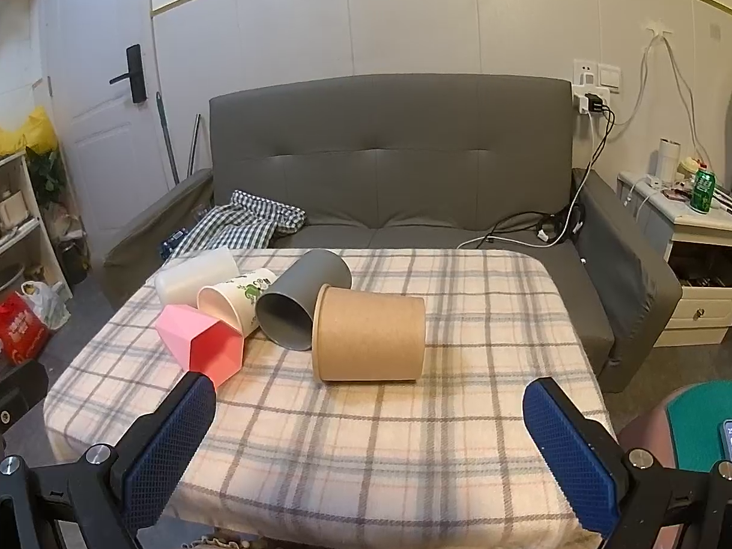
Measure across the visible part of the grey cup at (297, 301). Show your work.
Actual size ≈ 11.4 cm
Edges: (272, 341), (331, 252)
Size in pixels = √((331 - 272)² + (341 - 252)²) = 107 px
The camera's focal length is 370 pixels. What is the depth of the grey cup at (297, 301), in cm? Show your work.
Distance from the camera = focal length · actual size / size in pixels = 370 · 11.4 / 107 = 39.4 cm
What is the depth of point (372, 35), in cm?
97.0
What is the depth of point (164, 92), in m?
1.172
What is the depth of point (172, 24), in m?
1.026
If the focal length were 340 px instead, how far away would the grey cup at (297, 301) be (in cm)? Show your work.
Distance from the camera = focal length · actual size / size in pixels = 340 · 11.4 / 107 = 36.2 cm
